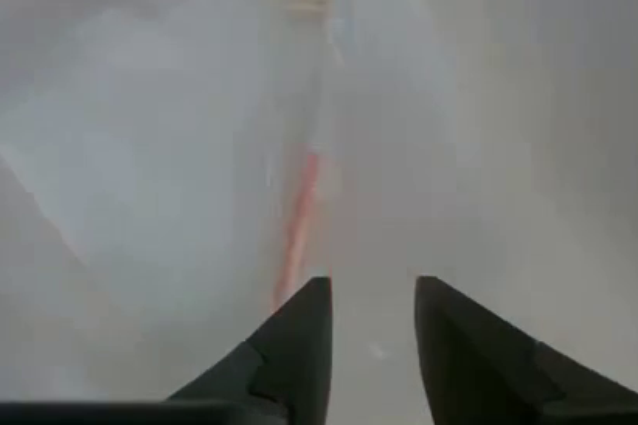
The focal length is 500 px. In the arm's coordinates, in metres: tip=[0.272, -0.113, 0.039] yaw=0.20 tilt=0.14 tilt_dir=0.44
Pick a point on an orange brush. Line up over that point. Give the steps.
Orange brush: at (298, 222)
Going straight down, the gripper lands at: (344, 211)
Gap right in the image ≈ -0.014 m
Gap up in the image ≈ -0.003 m
Image right, in the arm's axes = (cos(yaw), sin(yaw)) = (cos(0.20), sin(0.20)) = (0.980, 0.199)
Image up, in the arm's axes = (-sin(yaw), cos(yaw)) = (-0.199, 0.980)
Move = gap right × image right + gap up × image up = -0.014 × (0.980, 0.199) + (-0.003) × (-0.199, 0.980) = (-0.013, -0.006) m
New position = tip + move = (0.272, -0.113) + (-0.013, -0.006) = (0.259, -0.119) m
Length of the move = √((-0.013)² + (-0.006)²) = 0.014 m
Lined up to begin with (within 0.02 m)? 0.014 < 0.02, so yes
